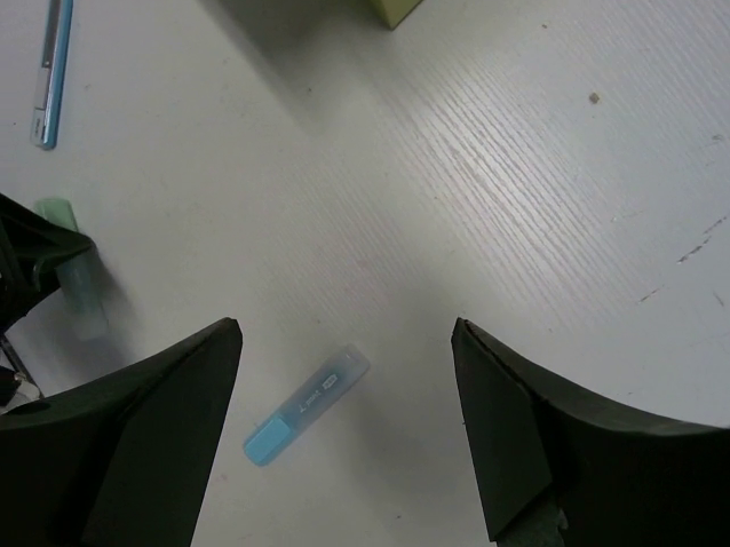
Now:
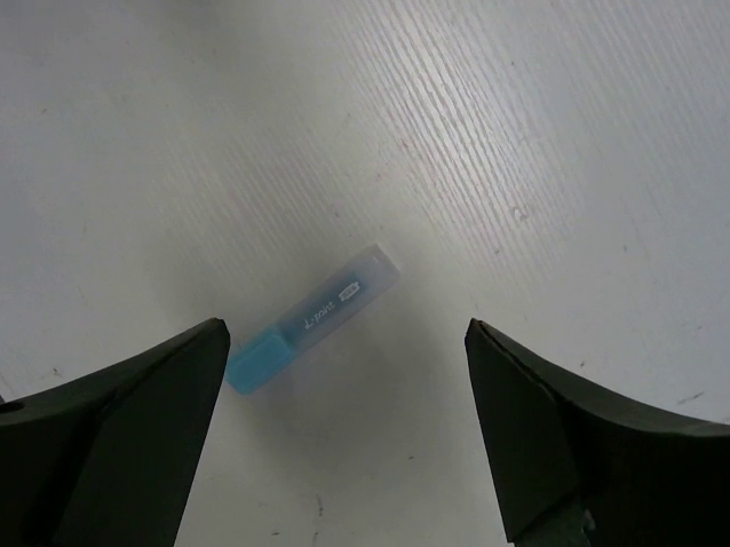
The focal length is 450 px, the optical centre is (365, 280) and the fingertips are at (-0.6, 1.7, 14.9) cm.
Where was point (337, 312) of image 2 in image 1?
[324, 397]
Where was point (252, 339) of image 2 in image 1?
[262, 422]
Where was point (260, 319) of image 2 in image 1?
[269, 406]
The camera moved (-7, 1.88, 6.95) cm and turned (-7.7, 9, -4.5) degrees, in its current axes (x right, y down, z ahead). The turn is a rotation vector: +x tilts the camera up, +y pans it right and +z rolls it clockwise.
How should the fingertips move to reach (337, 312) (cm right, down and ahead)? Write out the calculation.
Same point in image 1: (324, 397)
Lens distortion: small
Corrected for the turn = (324, 397) rotated by (7.7, -9, 4.5) degrees = (246, 330)
Shift in x = 246 - 337 = -91 px
Pixels from centre = 246 - 365 = -119 px
Depth = (focal length * move right - pixels from centre * move ahead) / shift = (450 * (-7) - (-119) * 6.95) / (-91) = (-3150 - (-827.05)) / (-91) = -2322.95 / (-91) = 25.5 cm
Right of the camera = (x - centre x) * depth / focal length = (337 - 365) * 25.5 / 450 = -1.6 cm
Down from the camera = (y - centre y) * depth / focal length = (312 - 280) * 25.5 / 450 = 1.8 cm
From the fingertips = (right, down, depth) - fingertips = (-1.6, 1.8, 25.5) - (-0.6, 1.7, 14.9) = (-1.0, 0.1, 10.6) cm
Between the fingers? no
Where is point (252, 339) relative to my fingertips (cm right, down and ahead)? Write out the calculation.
Same point in image 1: (262, 422)
Lens distortion: small
Corrected for the turn = (262, 422) rotated by (7.7, -9, 4.5) degrees = (180, 352)
Shift in x = 180 - 252 = -72 px
Pixels from centre = 180 - 365 = -185 px
Depth = (focal length * move right - pixels from centre * move ahead) / shift = (450 * (-7) - (-185) * 6.95) / (-72) = (-3150 - (-1285.75)) / (-72) = -1864.25 / (-72) = 25.9 cm
Right of the camera = (x - centre x) * depth / focal length = (252 - 365) * 25.9 / 450 = -6.5 cm
Down from the camera = (y - centre y) * depth / focal length = (339 - 280) * 25.9 / 450 = 3.4 cm
From the fingertips = (right, down, depth) - fingertips = (-6.5, 3.4, 25.9) - (-0.6, 1.7, 14.9) = (-5.9, 1.7, 11.0) cm
Between the fingers? no
